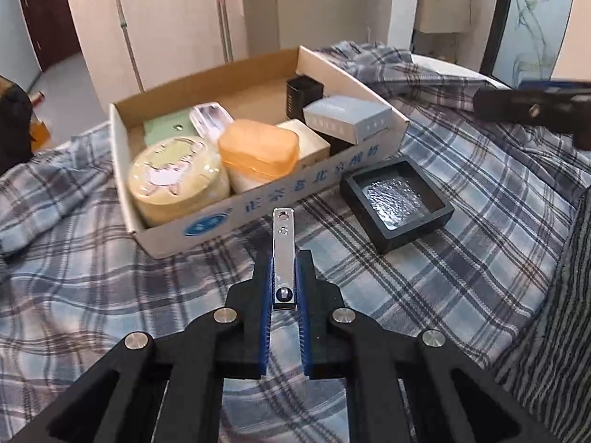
If you slide a sheet of paper up over the printed photo from its bottom edge, which of the silver nail clipper or the black cup gets hidden first?
the silver nail clipper
If the image were cropped to keep only x < width / 2, would the part of the round cream tin at pixel column 176, row 181 be cut out?
no
